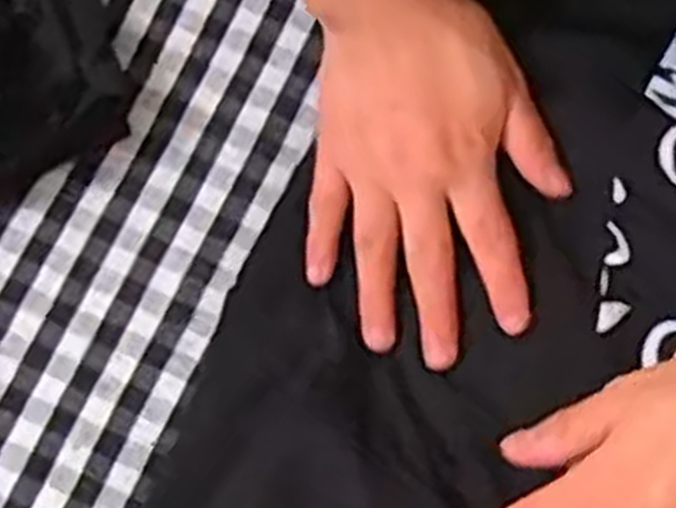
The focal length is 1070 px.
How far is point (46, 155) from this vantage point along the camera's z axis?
1.744 ft

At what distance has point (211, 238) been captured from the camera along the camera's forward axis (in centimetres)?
51.4

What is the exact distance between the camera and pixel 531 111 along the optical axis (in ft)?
1.522

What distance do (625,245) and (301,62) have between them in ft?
0.609

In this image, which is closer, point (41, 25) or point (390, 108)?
point (390, 108)

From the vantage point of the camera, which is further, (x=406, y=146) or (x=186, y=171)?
(x=186, y=171)

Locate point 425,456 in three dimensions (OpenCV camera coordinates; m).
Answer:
(0.037, 0.086, 0.448)

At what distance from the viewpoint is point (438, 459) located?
447 millimetres

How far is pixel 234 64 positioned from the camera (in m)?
0.539

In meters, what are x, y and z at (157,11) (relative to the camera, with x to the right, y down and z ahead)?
(-0.088, -0.119, 0.547)

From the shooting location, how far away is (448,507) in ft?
1.422

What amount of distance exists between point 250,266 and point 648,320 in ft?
0.602

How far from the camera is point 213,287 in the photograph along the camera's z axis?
505mm

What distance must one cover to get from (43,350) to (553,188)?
24.3 cm

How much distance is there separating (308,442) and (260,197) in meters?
0.123

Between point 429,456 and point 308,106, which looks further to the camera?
point 308,106

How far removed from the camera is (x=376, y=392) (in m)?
0.467

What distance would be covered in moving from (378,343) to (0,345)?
0.569ft

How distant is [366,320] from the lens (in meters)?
0.480

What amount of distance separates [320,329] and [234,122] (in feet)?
0.378

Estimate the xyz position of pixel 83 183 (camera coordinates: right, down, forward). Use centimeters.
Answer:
(-12.0, -3.3, 53.0)
